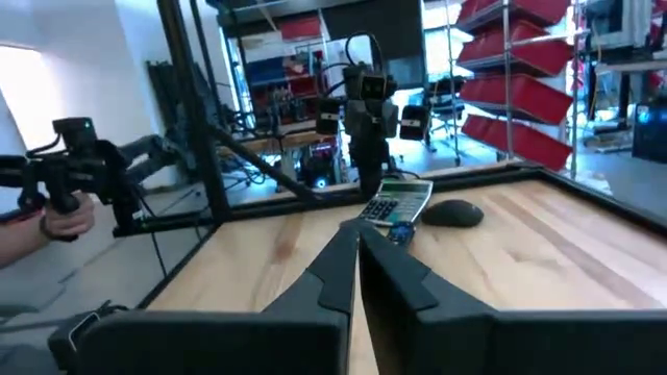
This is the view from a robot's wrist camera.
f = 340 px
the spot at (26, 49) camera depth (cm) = 327
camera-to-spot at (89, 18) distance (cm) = 348
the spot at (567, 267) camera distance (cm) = 40
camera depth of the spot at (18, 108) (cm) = 313
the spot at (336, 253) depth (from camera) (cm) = 8
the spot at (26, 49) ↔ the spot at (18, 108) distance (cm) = 63
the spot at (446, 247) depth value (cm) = 49
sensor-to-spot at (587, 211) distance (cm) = 51
